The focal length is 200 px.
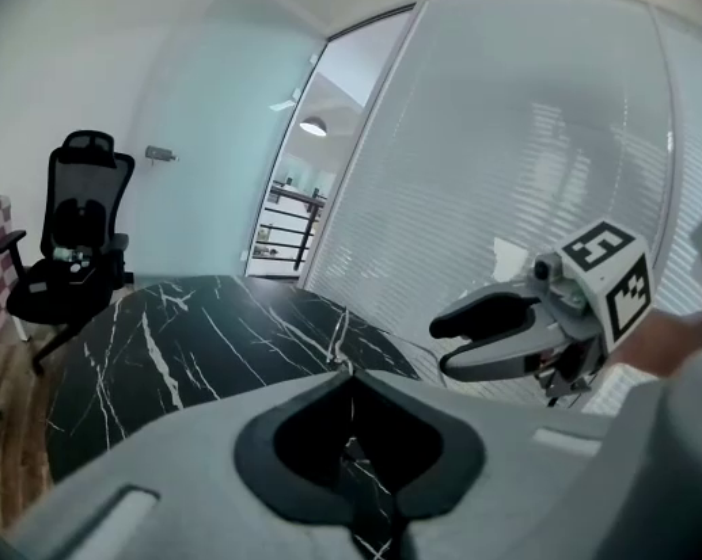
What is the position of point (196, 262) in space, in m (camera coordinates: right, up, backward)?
(-1.225, 0.133, -1.404)

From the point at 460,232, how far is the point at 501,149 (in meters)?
0.29

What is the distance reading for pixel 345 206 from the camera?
861mm

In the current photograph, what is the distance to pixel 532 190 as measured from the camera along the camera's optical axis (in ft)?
1.37

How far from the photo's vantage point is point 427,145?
616 mm

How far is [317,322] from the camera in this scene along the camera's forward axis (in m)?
0.60

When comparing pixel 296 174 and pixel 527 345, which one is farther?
pixel 296 174

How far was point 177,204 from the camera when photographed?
43.93 inches

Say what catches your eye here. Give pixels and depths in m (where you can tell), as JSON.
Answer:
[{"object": "black office chair", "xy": [75, 236]}, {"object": "tabletop", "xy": [192, 326], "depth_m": 0.389}]

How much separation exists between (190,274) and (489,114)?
6.664 ft

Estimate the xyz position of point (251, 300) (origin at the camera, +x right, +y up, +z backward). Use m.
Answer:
(-0.290, -0.061, -0.568)

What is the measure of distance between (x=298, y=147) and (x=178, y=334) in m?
2.40

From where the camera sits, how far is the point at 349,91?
5.281 ft

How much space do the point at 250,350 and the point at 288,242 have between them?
2.00 m

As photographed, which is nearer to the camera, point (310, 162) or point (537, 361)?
point (537, 361)

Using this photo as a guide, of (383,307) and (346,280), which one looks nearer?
(383,307)

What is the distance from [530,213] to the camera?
1.405 ft

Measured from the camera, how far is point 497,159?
0.47m
